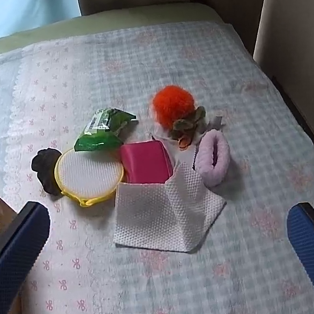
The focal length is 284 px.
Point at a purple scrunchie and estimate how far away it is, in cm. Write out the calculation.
Location: (213, 156)
Edges: (205, 186), (219, 131)
Span in the image = √((219 - 205)² + (186 - 131)²) = 57 px
Actual span ≈ 8.5 cm
Depth = focal length · actual span / span in the image = 284 · 8.5 / 57 = 42.4 cm
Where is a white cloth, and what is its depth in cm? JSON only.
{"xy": [164, 216], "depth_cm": 38.4}
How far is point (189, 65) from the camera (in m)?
0.59
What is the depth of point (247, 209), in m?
0.39
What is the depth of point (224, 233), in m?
0.37
